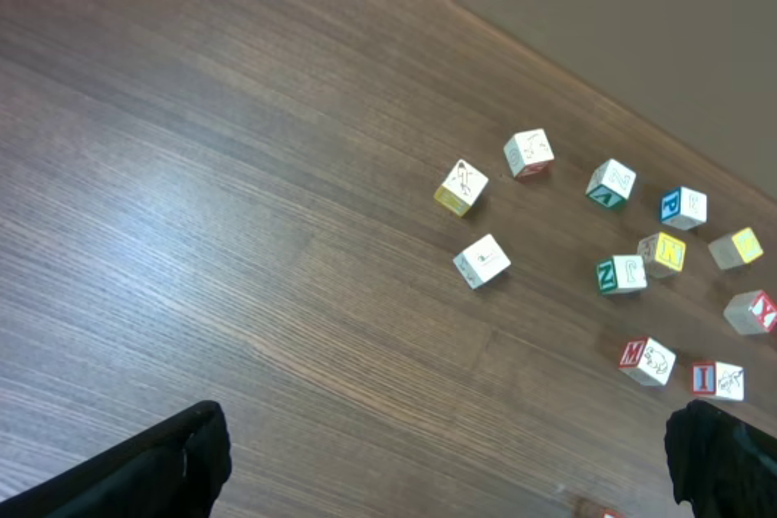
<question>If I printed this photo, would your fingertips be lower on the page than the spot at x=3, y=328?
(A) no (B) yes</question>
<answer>(B) yes</answer>
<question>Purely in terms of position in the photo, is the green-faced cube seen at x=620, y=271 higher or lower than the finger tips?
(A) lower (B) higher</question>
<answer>(B) higher</answer>
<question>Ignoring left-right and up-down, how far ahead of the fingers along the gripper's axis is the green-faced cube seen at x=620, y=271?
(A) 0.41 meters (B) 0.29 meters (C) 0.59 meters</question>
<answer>(B) 0.29 meters</answer>
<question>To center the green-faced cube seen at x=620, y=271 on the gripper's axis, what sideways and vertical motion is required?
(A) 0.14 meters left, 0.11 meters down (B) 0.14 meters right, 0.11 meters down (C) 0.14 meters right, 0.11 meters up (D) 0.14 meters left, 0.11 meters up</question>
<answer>(B) 0.14 meters right, 0.11 meters down</answer>
